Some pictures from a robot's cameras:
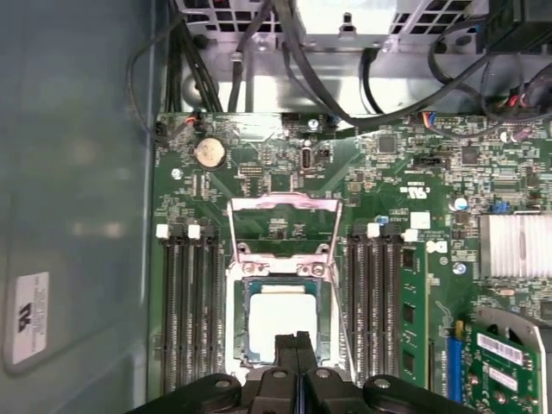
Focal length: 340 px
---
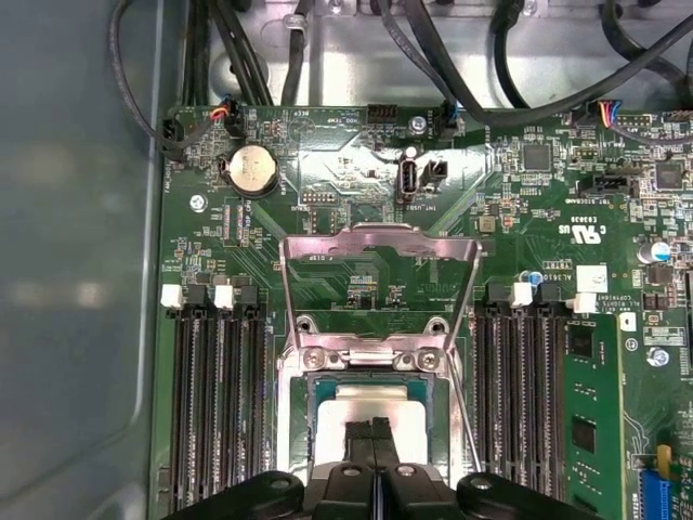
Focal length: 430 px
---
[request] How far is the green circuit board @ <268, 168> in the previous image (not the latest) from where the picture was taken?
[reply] 23.8 centimeters or so.
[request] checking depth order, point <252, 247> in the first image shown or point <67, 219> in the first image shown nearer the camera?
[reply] Point <67, 219> in the first image shown is the nearer one.
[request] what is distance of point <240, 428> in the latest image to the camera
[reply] The camera is 17.5 centimeters from point <240, 428> in the latest image.
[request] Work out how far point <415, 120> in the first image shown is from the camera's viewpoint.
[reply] It's 24.0 centimeters away.
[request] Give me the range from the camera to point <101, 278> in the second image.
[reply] 14.4 centimeters, roughly.
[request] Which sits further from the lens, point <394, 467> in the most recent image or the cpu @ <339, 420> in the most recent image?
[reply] The farther one is the cpu @ <339, 420> in the most recent image.
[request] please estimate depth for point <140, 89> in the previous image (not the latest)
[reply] It's roughly 21.8 centimeters from the lens.
